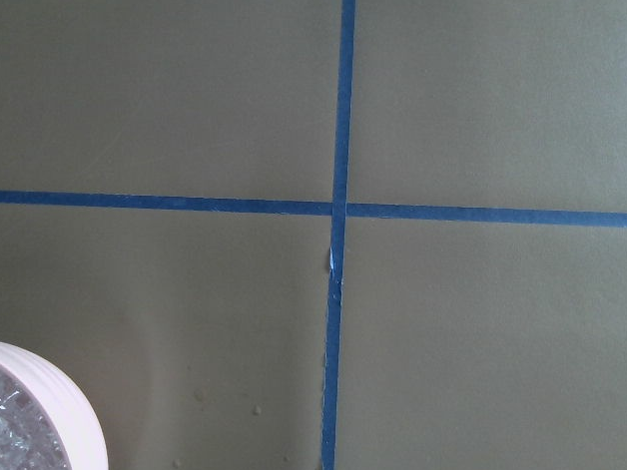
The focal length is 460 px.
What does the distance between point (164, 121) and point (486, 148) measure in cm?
24.4

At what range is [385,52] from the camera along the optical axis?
1.137 feet

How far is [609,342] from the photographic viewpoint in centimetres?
32.5

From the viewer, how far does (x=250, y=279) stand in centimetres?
34.5

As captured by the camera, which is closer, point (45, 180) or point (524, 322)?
point (524, 322)

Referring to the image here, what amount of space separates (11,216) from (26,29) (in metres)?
0.150

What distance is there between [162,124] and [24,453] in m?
0.246

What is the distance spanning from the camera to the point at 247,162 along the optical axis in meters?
0.349

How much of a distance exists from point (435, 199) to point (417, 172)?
0.078 feet

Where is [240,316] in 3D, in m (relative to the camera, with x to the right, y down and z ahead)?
(-0.055, 0.061, 0.343)

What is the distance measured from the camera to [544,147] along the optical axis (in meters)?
0.335

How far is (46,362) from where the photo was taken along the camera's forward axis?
0.979 feet

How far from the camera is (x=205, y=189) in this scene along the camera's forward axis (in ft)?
1.150

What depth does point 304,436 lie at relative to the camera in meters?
0.336

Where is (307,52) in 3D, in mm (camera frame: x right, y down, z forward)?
(-5, -139, 351)

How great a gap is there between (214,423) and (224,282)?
0.339 ft

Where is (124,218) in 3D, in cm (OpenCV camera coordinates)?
(-14.5, -1.3, 35.4)

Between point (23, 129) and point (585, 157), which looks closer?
point (585, 157)

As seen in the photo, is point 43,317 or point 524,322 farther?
point 43,317

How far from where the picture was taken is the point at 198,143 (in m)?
0.353

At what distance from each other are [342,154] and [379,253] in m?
0.079
